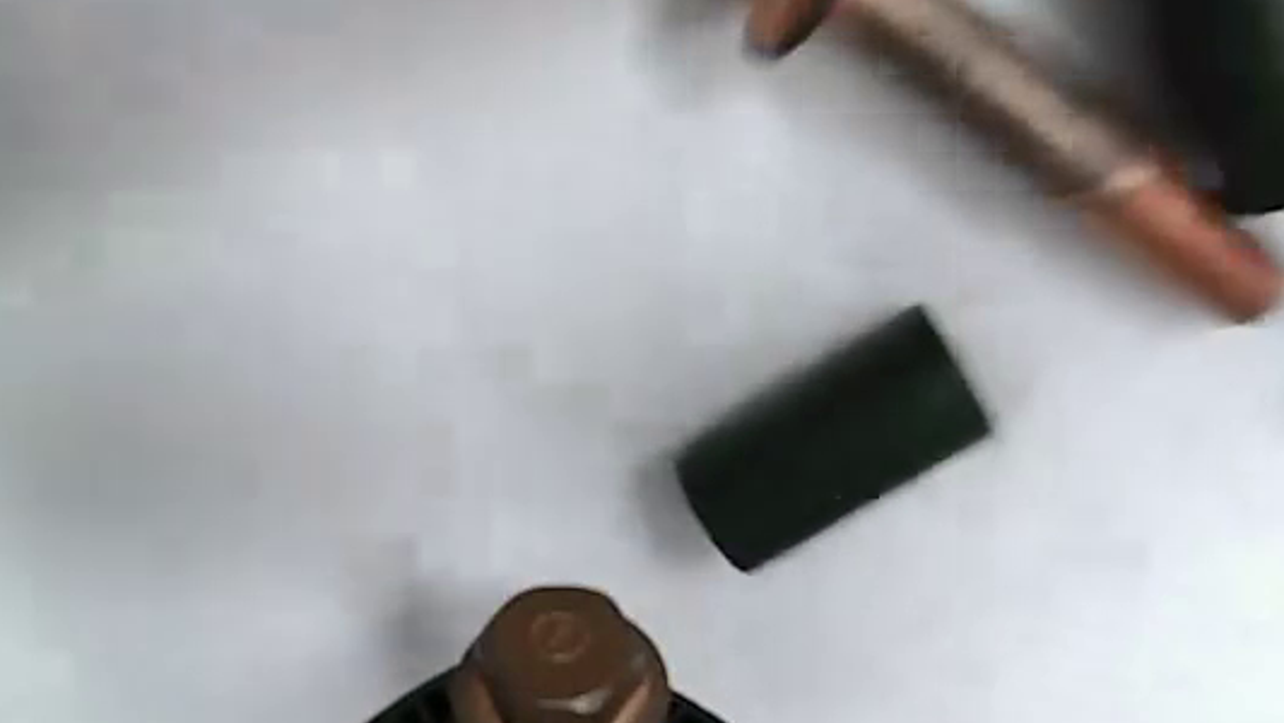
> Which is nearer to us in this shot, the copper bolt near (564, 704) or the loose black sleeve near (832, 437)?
Looking at the copper bolt near (564, 704) and the loose black sleeve near (832, 437), what sits nearer the lens is the copper bolt.
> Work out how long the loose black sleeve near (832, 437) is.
Along its longest axis, the loose black sleeve near (832, 437) measures 3.5 cm.
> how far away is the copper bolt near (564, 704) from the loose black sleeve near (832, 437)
The vector from the loose black sleeve near (832, 437) to the copper bolt near (564, 704) has a length of 4.8 cm.
